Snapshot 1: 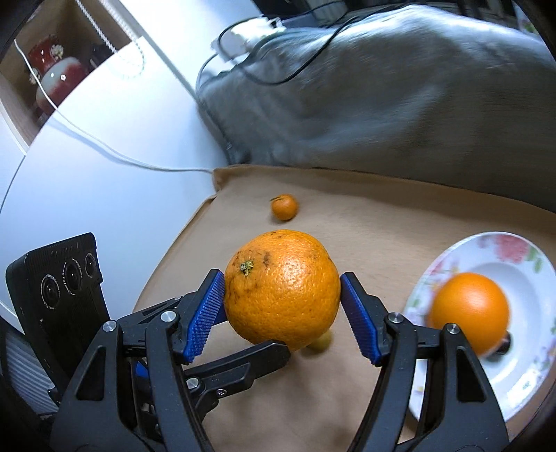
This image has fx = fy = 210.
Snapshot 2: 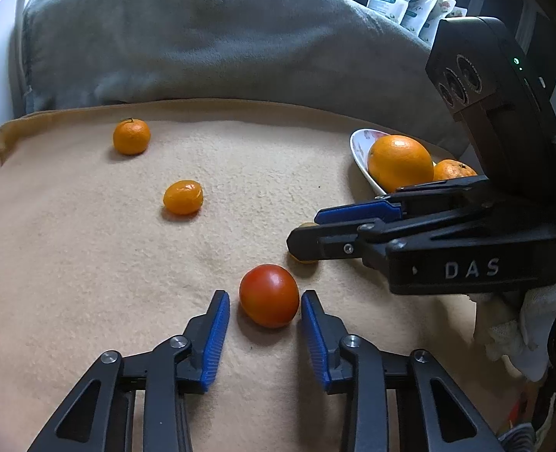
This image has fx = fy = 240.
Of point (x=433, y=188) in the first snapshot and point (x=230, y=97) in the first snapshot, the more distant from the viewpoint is point (x=230, y=97) in the first snapshot.
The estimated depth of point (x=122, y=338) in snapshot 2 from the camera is 9 cm.
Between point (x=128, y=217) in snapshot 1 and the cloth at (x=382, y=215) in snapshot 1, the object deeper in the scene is point (x=128, y=217) in snapshot 1.
